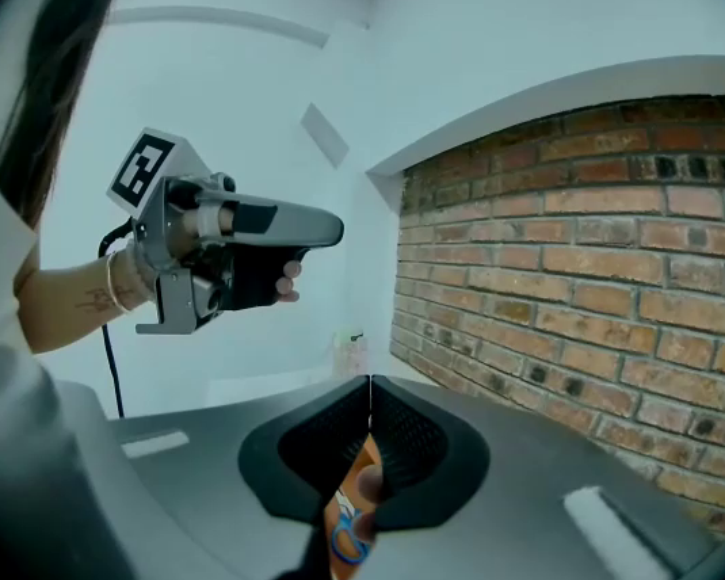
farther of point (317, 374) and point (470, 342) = point (317, 374)
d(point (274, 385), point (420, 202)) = 712 mm
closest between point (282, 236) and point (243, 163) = point (282, 236)
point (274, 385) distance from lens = 519 mm
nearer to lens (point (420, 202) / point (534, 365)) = point (534, 365)
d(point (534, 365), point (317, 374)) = 566 mm
